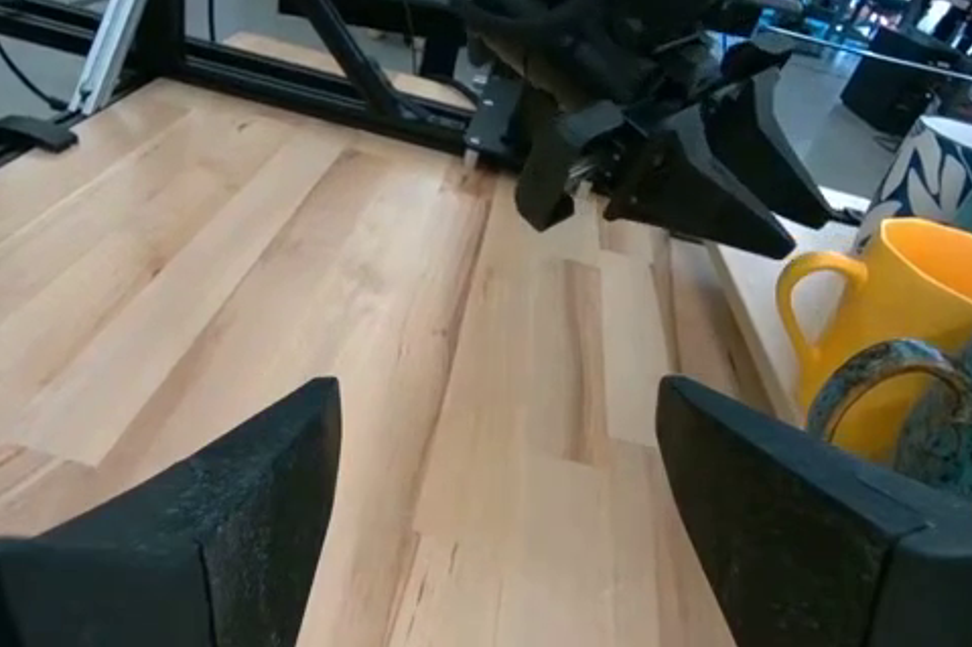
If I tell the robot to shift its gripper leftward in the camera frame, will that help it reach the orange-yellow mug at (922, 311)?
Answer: No.
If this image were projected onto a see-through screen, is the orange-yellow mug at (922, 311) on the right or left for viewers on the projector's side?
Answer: Right.
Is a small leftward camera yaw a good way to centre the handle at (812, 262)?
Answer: No.
